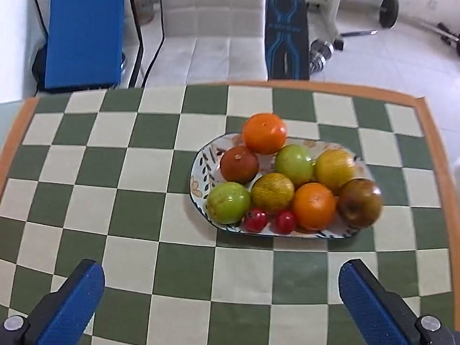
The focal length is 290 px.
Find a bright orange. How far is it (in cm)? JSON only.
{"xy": [264, 134], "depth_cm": 39.7}
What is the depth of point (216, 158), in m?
0.446
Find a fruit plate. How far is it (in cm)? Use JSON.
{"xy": [206, 172], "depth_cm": 43.4}
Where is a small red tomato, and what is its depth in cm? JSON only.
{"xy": [256, 219], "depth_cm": 36.9}
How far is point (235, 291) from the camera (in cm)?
37.0
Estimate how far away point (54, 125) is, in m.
0.502
